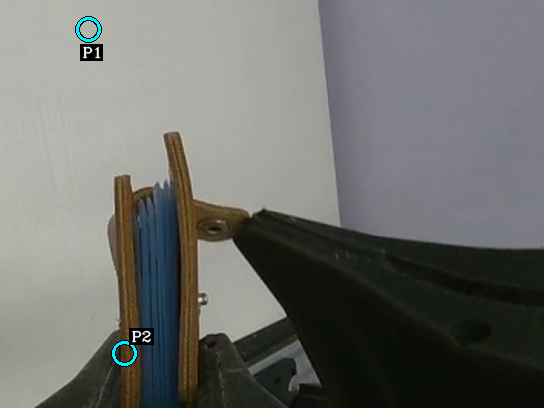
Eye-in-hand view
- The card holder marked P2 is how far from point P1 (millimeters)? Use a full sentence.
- The 3D distance between point P1 and the card holder marked P2 comes to 413 millimeters.
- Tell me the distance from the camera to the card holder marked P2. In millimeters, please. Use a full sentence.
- Looking through the camera, the card holder marked P2 is about 106 millimeters away.
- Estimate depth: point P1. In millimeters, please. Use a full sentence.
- Along the camera's viewing axis, point P1 is 468 millimeters out.
